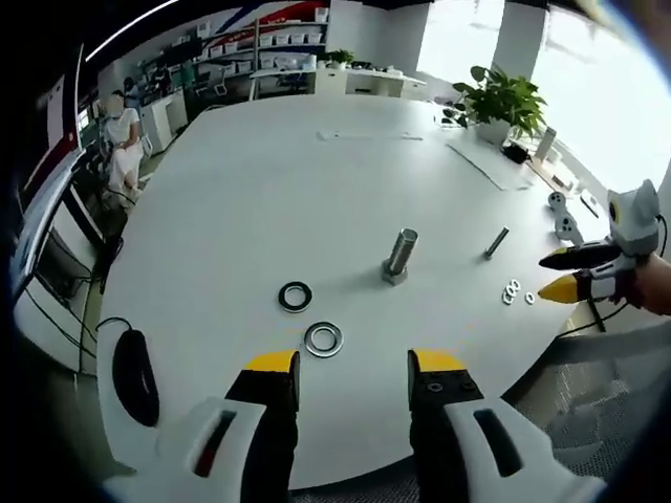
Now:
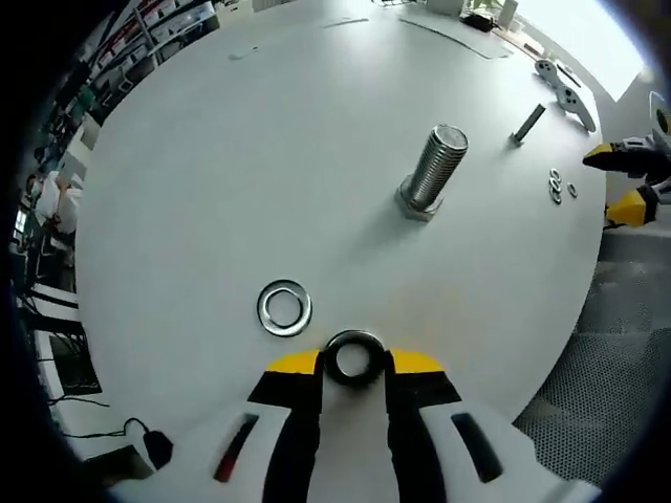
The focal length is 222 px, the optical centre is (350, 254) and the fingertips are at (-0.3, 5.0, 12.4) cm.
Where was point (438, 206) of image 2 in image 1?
[404, 278]
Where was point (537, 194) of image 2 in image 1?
[490, 294]
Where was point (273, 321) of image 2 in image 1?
[287, 302]
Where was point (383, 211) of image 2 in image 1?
[369, 271]
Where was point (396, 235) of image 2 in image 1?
[372, 286]
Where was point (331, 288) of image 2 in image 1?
[326, 298]
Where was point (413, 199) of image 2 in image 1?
[389, 268]
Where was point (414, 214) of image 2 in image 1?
[387, 278]
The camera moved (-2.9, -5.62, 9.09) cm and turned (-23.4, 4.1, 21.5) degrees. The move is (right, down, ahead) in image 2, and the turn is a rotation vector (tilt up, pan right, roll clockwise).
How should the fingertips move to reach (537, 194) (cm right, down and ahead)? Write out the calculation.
Match in image 1: (490, 294)
Lens distortion: too large to triangulate
Depth by eye ≈ 15.3 cm
Right of the camera ≈ 18.2 cm
Down from the camera ≈ -5.9 cm
Offset = (right, down, depth) − fingertips = (18.2, -5.9, 15.3) − (-0.3, 5.0, 12.4) = (18.5, -10.9, 2.9) cm
Between the fingers? no
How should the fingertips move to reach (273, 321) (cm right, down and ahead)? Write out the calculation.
Match in image 1: (287, 302)
Lens distortion: small
Corrected for the turn = (287, 302) rotated by (23.4, -4.1, -21.5) degrees = (277, 235)
Shift in y = 235 − 321 = -86 px
Pixels from centre = 235 − 254 = -19 px
Depth = (focal length × move down − pixels from centre × move ahead) ÷ shift = (222 × (-5.62) − (-19) × 9.09) ÷ (-86) = (-1247.64 − (-172.71)) ÷ (-86) = -1074.93 ÷ (-86) = 12.5 cm
Right of the camera ≈ -4.8 cm
Down from the camera ≈ 4.1 cm
Offset = (right, down, depth) − fingertips = (-4.8, 4.1, 12.5) − (-0.3, 5.0, 12.4) = (-4.5, -0.9, 0.1) cm
Between the fingers? maybe
